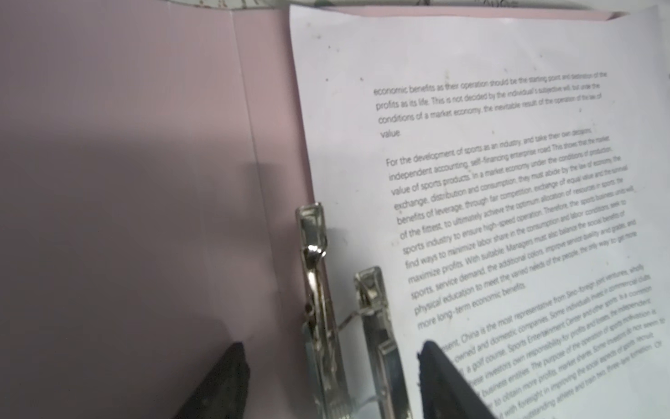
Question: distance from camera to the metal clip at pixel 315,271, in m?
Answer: 0.105 m

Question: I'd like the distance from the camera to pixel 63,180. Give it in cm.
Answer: 8.4 cm

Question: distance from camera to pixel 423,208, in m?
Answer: 0.134 m

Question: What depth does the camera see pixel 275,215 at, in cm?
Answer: 10.9 cm

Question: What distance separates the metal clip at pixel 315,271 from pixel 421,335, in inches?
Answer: 2.2 in

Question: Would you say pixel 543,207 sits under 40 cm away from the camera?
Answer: yep

